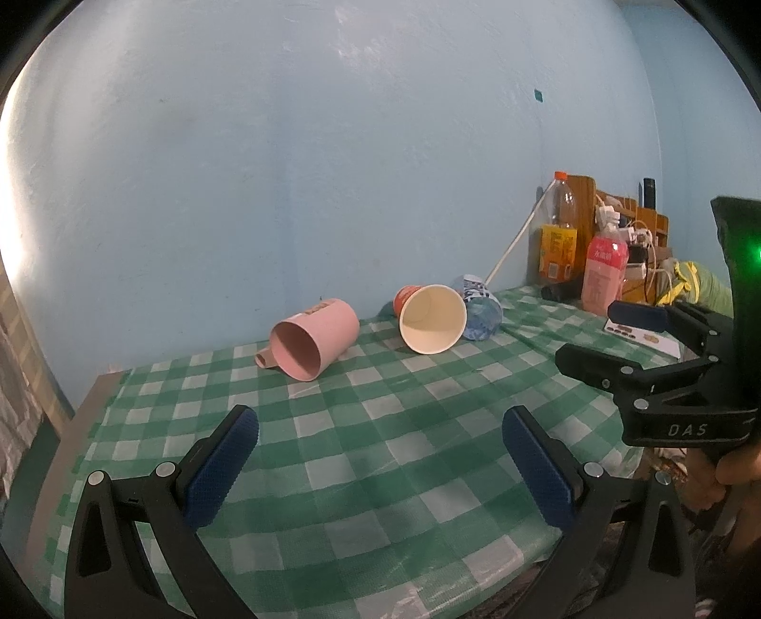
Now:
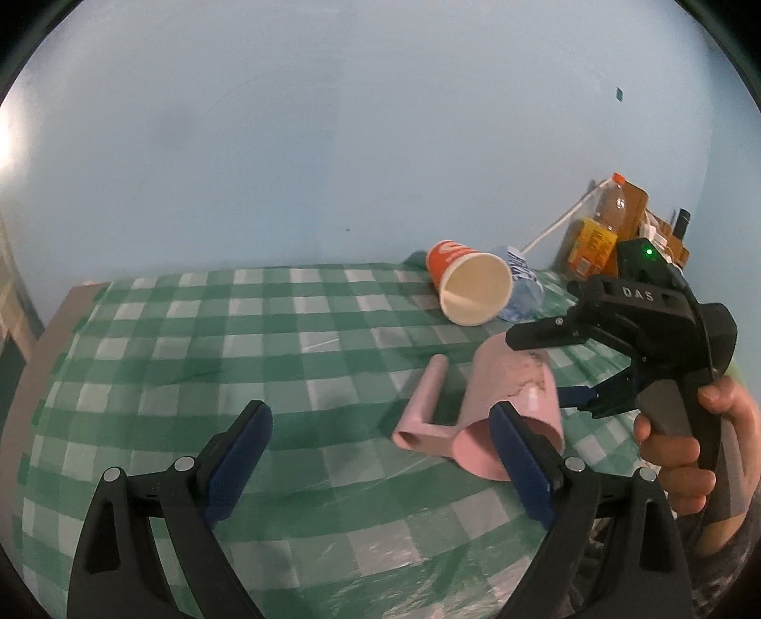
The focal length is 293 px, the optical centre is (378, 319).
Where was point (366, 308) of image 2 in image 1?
[343, 358]
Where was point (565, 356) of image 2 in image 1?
[538, 355]
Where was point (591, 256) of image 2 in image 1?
[557, 258]
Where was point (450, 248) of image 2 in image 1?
[407, 291]
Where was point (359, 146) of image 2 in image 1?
[312, 226]
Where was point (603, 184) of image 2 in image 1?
[550, 186]
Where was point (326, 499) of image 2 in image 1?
[307, 499]
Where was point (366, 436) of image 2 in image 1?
[343, 449]
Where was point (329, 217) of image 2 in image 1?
[302, 290]
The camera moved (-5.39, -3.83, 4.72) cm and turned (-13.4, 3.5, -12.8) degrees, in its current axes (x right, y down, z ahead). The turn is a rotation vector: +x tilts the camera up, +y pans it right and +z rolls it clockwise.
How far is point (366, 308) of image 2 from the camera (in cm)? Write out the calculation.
In image 1: (343, 358)
Lens distortion: small
Without the rotation = (343, 358) rotated by (13.4, -3.5, 12.8) degrees = (325, 279)
Parallax in x = 325 - 366 = -41 px
Pixels from centre = 325 - 378 = -53 px
Depth = (focal length * move right - pixels from centre * move ahead) / parallax = (293 * (-5.39) - (-53) * 4.72) / (-41) = (-1579.27 - (-250.16)) / (-41) = -1329.11 / (-41) = 32.4 cm
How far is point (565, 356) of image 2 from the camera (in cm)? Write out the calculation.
In image 1: (538, 355)
Lens distortion: too large to triangulate
Depth: about 31.3 cm
